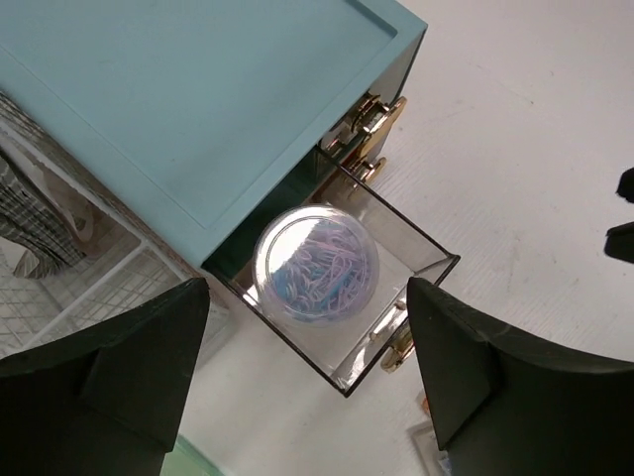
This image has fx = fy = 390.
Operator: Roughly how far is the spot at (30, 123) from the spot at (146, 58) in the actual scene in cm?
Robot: 9.0
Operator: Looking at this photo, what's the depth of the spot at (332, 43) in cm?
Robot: 18.8
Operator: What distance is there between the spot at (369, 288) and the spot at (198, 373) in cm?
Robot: 17.6
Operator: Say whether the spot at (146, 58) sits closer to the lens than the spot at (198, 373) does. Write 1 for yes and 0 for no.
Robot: 1
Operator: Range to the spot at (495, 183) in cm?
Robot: 33.1
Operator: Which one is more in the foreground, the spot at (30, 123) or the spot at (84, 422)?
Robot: spot at (84, 422)
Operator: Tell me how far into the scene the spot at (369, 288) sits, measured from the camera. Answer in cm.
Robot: 18.6
